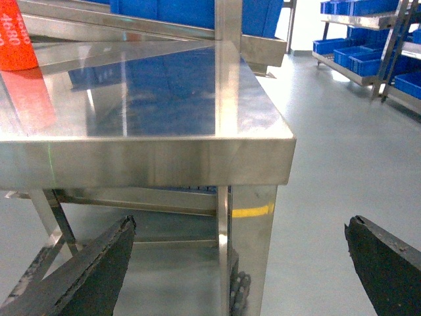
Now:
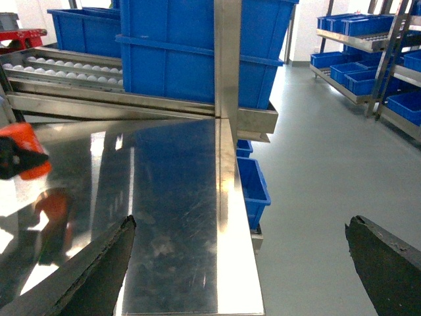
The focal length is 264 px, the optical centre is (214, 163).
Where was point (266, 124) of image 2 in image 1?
[273, 55]
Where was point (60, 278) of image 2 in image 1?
on the gripper
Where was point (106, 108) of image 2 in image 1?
[90, 28]
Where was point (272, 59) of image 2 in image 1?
out of view
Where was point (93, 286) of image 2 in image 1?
on the gripper
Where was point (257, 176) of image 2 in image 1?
hidden
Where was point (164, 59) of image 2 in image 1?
out of view
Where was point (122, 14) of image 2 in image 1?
out of view
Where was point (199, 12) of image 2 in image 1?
out of view
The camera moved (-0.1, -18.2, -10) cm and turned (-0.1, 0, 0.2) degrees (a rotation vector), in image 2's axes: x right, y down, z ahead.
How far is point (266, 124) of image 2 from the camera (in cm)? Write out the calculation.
In image 1: (273, 55)
Lens distortion: small
With the camera's turn undone = (273, 55) rotated by (0.1, 0, -0.2) degrees = (273, 54)
Parallax in y = 54 − 124 = -70 px
Pixels from centre = 54 − 163 = -109 px
Depth = (focal length × move down − pixels from centre × move ahead) / parallax = (264 × (-18.2) − (-109) × (-10)) / (-70) = (-4804.8 − 1090) / (-70) = -5894.8 / (-70) = 84.2 cm
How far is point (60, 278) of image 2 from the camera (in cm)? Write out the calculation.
In image 1: it moves with the camera, so can't triangulate
Depth by eye ≈ 7.0 cm
